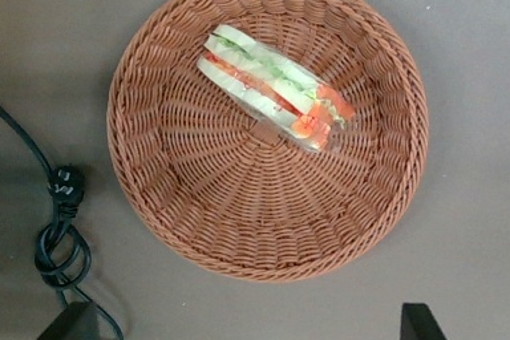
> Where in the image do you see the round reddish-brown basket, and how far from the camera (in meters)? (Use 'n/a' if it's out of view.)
(249, 206), 0.534 m
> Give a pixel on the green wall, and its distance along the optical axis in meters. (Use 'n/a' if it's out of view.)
n/a
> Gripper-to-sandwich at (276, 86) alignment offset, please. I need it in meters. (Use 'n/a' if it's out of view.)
0.002 m right / 0.058 m up
